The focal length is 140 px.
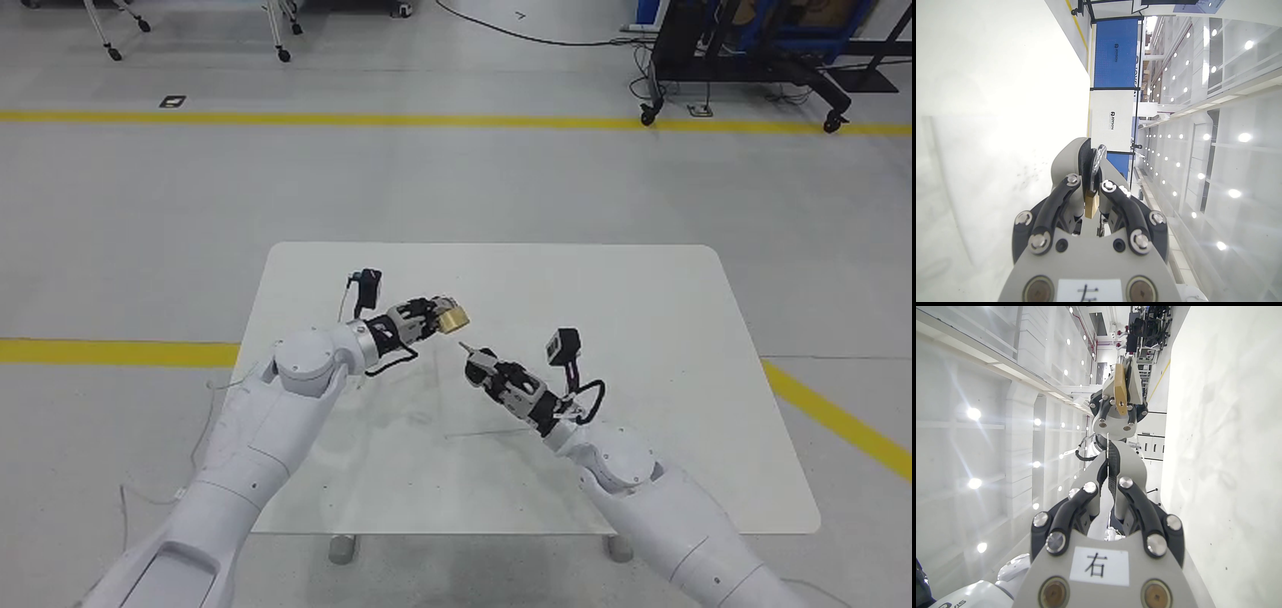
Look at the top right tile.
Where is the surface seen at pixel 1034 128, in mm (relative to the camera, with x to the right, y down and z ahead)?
(-119, -46, 273)

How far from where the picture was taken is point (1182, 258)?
4.13 metres

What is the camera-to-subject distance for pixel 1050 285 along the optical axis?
0.157ft

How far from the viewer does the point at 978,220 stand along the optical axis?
0.17 meters

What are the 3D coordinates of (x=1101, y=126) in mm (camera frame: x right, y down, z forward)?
(178, -536, 3010)

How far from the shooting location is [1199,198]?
13.914 ft

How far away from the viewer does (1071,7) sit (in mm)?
1759

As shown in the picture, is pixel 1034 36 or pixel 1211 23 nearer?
pixel 1034 36

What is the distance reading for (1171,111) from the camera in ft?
16.85

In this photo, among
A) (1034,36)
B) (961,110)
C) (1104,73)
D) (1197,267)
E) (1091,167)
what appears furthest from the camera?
(1197,267)

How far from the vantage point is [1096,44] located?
278.4cm

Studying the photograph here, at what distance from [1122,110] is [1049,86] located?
2.75 metres

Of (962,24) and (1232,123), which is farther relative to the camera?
(1232,123)

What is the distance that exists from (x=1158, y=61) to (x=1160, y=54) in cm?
28.0

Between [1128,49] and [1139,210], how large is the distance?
341.6 centimetres

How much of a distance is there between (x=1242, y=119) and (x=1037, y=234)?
4.83 m

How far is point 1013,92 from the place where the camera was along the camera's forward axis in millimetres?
211

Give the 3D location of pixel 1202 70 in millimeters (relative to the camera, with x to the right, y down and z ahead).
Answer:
(3192, -2392, 3796)

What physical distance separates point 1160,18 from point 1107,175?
7.18 m

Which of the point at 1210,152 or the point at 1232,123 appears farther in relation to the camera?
the point at 1210,152

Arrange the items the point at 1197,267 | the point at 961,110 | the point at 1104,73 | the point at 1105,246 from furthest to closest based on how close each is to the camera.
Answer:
1. the point at 1197,267
2. the point at 1104,73
3. the point at 961,110
4. the point at 1105,246

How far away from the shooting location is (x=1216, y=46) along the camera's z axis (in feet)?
11.11

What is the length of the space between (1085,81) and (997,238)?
0.58 meters
